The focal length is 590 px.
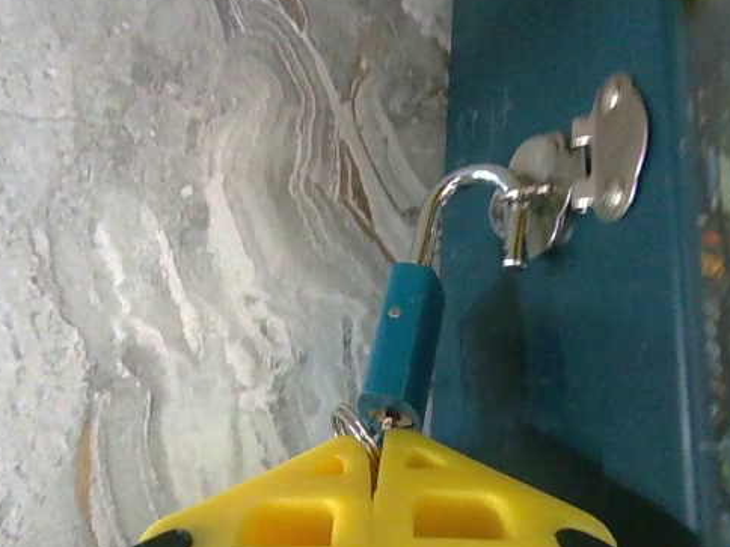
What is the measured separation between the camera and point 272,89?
139 mm

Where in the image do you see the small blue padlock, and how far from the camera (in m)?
(401, 330), 0.096 m

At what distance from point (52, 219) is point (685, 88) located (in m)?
0.114

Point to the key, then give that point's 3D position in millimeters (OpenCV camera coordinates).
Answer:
[376, 449], at (2, 25, 87)

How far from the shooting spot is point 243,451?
0.402 feet

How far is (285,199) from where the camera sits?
135mm

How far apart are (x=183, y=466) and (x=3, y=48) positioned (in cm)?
9.4

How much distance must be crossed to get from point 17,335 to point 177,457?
39 millimetres

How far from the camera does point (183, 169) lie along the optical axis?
12.9 cm

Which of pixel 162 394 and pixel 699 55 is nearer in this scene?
pixel 699 55

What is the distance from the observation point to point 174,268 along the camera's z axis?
0.124 m

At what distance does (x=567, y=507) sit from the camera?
70 mm

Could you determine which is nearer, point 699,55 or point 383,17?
point 699,55

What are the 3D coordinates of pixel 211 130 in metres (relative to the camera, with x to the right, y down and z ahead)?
(-0.035, -0.033, 0.132)

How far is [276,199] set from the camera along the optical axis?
0.135 m

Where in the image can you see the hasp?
(590, 168)

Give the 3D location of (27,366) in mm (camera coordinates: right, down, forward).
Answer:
(-64, 18, 112)

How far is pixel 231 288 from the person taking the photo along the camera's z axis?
0.128 m

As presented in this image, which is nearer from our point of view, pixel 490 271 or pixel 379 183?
pixel 490 271

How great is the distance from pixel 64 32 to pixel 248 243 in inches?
2.40
